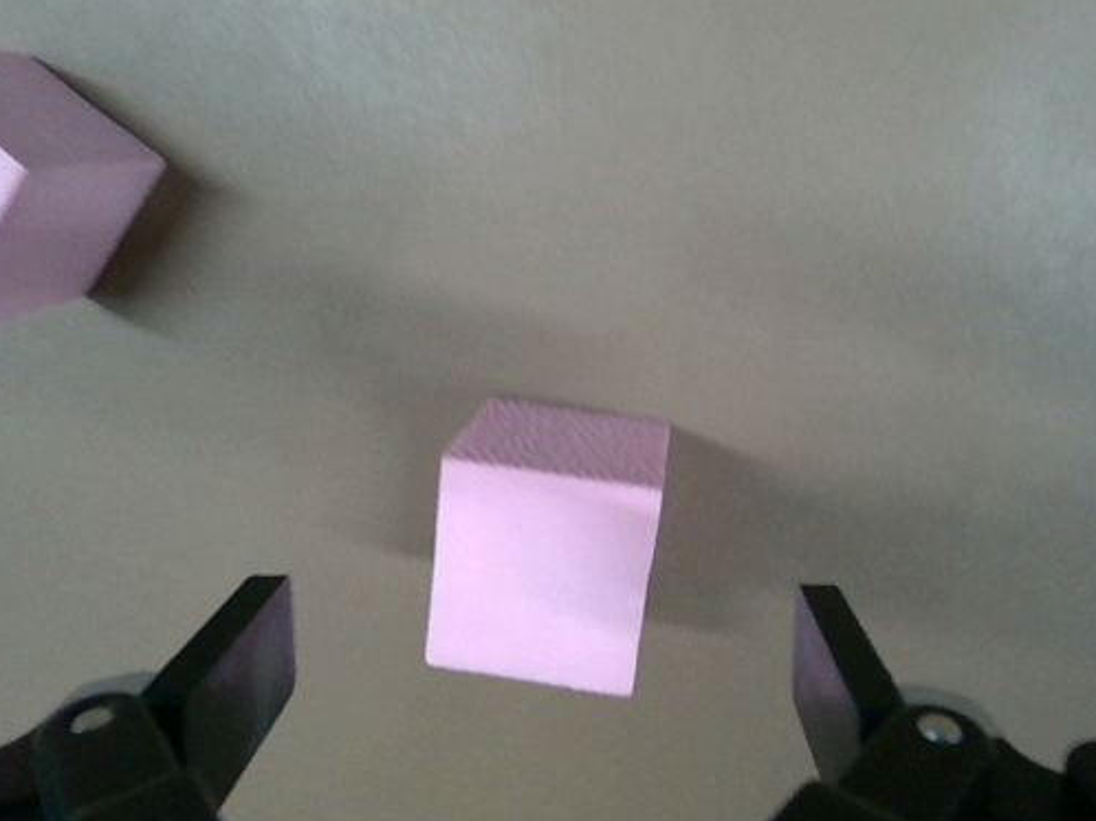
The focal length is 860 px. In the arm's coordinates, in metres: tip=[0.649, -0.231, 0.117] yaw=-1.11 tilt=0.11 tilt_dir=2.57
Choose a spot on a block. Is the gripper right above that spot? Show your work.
Block: at (16, 185)
Going straight down, the gripper lands at: (582, 506)
Error right in the picture ~ -0.151 m
Error up in the picture ~ 0.087 m
Picture right, in the arm's axes = (cos(yaw), sin(yaw)) = (cos(-1.11), sin(-1.11)) = (0.445, -0.896)
Picture up, in the arm's axes = (-sin(yaw), cos(yaw)) = (0.896, 0.445)
Move = error right * picture right + error up * picture up = -0.151 * (0.445, -0.896) + 0.087 * (0.896, 0.445) = (0.011, 0.174) m
New position = tip + move = (0.649, -0.231) + (0.011, 0.174) = (0.660, -0.057) m
Distance to move = sqrt(0.011**2 + 0.174**2) = 0.174 m
Lined up (within 0.02 m)? 0.174 >= 0.02, so no
